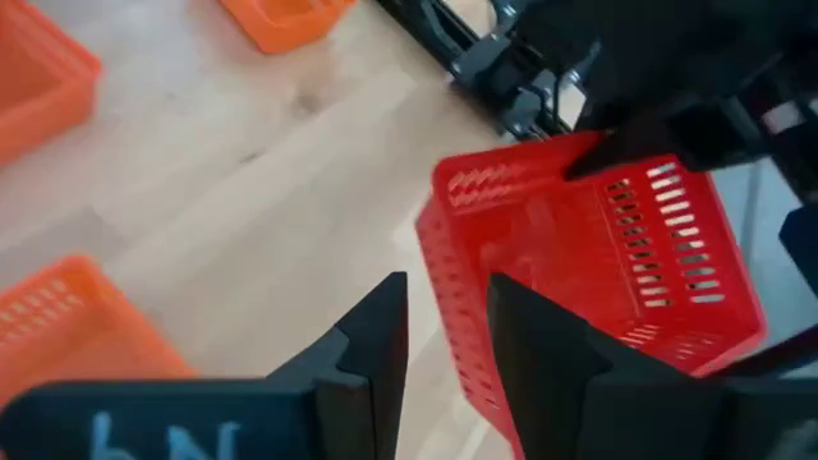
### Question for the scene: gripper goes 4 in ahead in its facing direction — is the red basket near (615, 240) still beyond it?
Yes.

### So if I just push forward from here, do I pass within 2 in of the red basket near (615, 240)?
No.

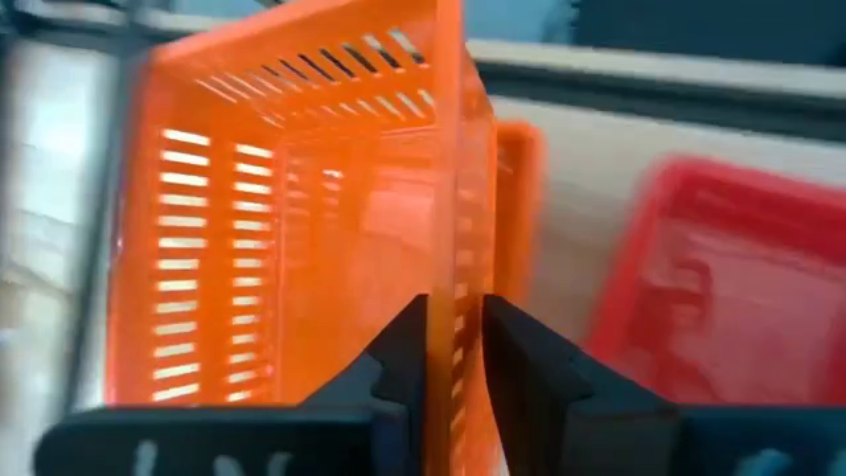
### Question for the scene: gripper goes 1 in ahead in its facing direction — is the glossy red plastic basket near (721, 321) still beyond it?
Yes.

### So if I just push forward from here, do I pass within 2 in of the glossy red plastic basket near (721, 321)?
No.

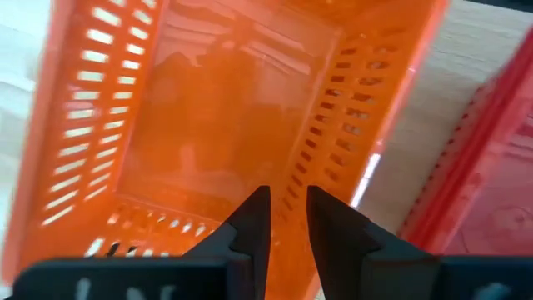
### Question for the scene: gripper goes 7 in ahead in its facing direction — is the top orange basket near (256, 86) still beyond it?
No.

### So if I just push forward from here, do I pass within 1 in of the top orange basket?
No.

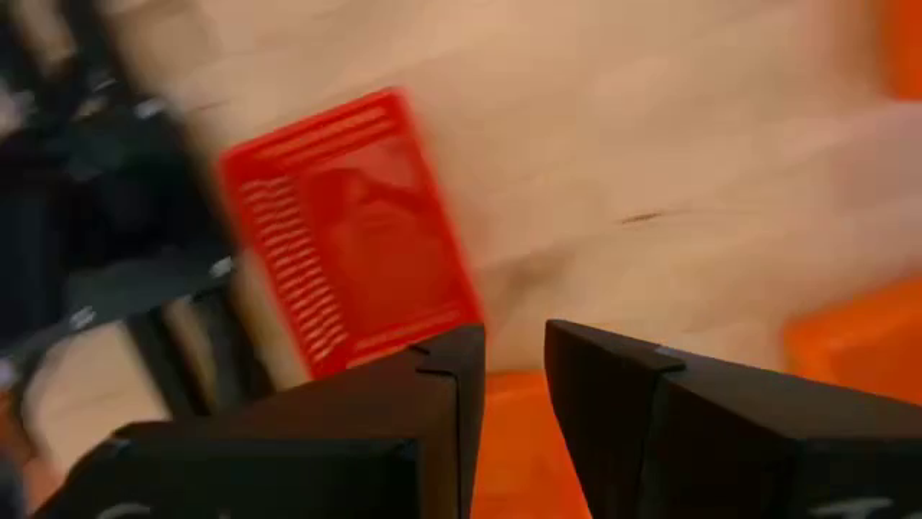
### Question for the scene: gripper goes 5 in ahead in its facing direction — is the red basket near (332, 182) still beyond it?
Yes.

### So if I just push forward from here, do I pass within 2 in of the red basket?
No.

